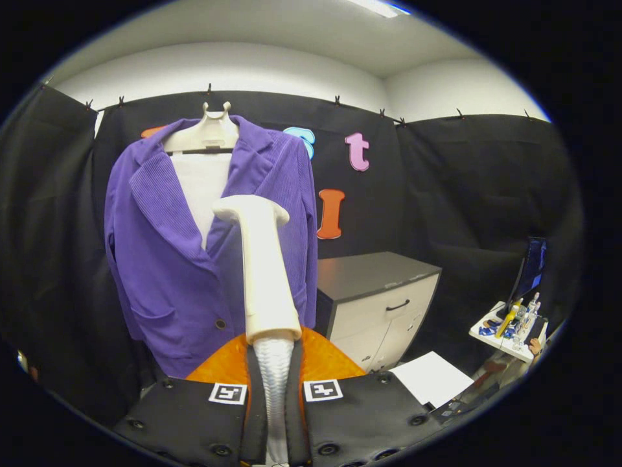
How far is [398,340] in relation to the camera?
2.482 ft

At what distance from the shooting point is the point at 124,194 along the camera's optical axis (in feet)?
0.928

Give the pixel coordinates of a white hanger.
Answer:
(210, 133)

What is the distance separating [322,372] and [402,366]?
1079 millimetres

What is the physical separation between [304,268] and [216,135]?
383mm

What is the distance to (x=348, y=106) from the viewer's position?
1293mm

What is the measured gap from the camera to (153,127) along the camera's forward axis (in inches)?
30.97

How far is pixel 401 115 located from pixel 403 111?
0.065 m

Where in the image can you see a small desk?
(507, 343)

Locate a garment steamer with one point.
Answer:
[262, 265]

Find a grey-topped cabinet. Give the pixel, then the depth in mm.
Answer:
(375, 298), 574 mm

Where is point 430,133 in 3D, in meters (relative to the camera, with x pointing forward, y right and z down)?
(1.321, 1.001, -0.915)

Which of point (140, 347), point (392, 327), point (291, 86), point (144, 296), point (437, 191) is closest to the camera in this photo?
point (144, 296)

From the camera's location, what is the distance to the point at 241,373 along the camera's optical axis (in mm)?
70

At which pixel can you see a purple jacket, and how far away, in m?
[167,259], 0.319 m

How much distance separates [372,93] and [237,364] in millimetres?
2255

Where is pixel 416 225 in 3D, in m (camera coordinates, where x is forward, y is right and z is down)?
(1.487, 0.818, -0.077)

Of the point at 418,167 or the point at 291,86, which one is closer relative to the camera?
the point at 291,86

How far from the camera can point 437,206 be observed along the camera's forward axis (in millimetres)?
1366

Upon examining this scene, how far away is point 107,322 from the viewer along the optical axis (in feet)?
1.967

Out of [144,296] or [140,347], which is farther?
[140,347]

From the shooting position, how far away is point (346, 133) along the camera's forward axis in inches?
50.79
